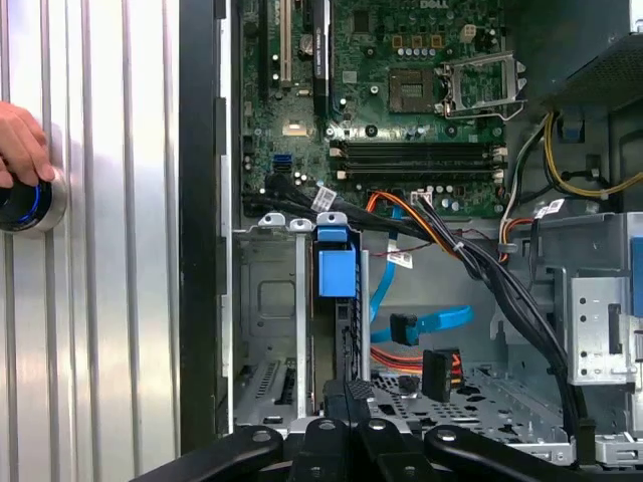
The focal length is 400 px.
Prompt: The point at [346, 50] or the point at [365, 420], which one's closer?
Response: point at [365, 420]

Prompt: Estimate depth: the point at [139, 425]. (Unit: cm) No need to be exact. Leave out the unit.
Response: 38

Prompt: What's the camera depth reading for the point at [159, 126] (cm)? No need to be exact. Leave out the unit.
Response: 39

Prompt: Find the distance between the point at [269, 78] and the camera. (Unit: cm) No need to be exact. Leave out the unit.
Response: 37

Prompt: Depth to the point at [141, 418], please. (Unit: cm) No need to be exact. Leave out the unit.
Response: 38

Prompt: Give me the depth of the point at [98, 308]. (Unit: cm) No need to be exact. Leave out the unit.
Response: 38

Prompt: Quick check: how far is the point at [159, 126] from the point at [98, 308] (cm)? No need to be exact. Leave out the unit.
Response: 19

